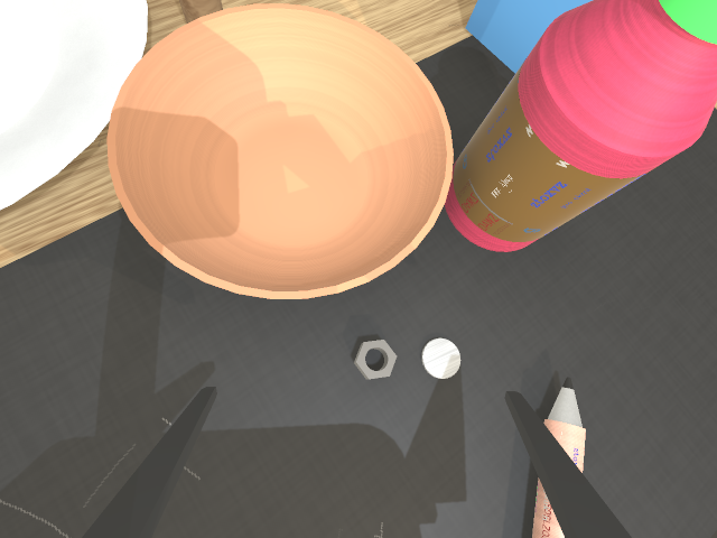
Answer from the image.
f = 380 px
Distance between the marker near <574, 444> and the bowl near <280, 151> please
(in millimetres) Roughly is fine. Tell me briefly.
Roughly 190 mm in a straight line.
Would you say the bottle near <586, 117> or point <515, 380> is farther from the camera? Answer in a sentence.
That's point <515, 380>.
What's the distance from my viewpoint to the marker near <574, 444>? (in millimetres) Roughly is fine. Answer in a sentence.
It's roughly 161 mm from the lens.
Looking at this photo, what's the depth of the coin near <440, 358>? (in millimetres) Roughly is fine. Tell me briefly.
178 mm or so.
